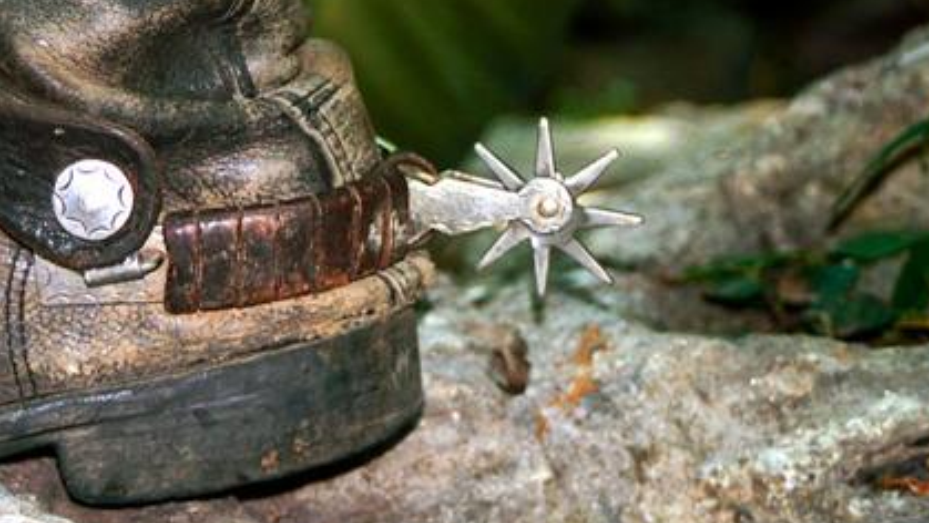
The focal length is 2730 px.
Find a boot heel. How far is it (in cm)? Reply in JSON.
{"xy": [251, 419], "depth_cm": 58.7}
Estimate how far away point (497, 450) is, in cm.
65.8
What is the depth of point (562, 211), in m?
0.611
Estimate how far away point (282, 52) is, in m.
0.609
